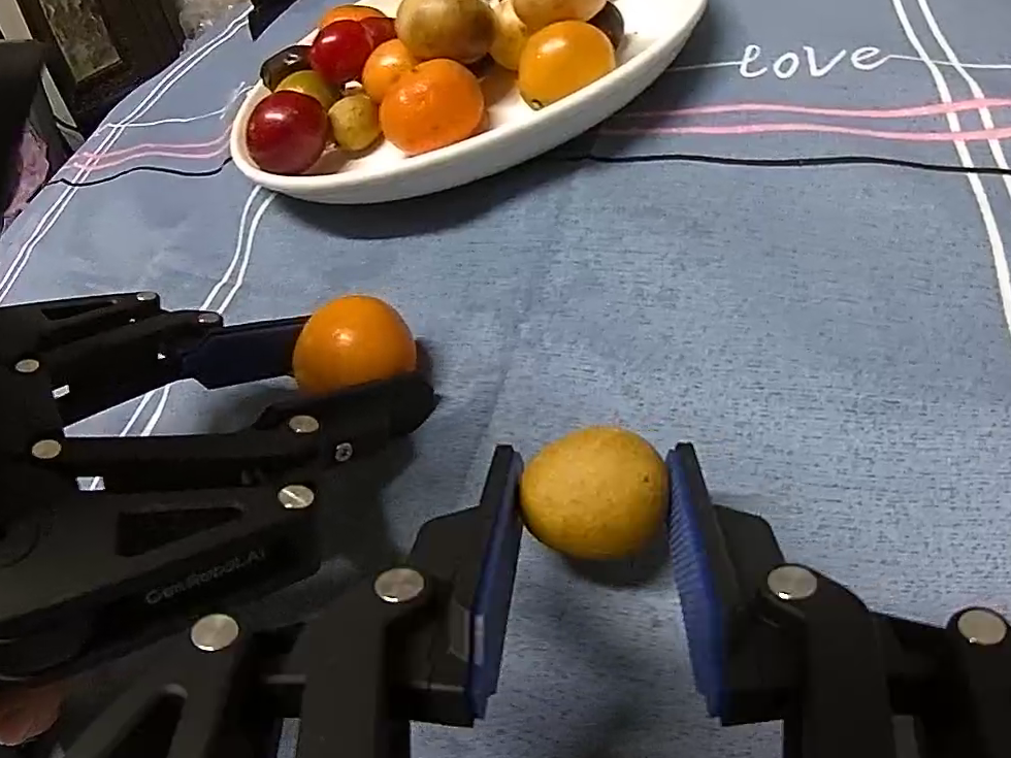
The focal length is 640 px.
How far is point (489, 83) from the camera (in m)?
0.29
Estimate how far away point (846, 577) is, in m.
0.12
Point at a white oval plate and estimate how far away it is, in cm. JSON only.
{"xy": [667, 42], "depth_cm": 22.7}
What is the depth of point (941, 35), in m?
0.24
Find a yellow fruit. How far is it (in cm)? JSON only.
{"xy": [595, 489], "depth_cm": 10.7}
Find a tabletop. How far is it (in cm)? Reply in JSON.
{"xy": [813, 353], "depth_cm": 16.1}
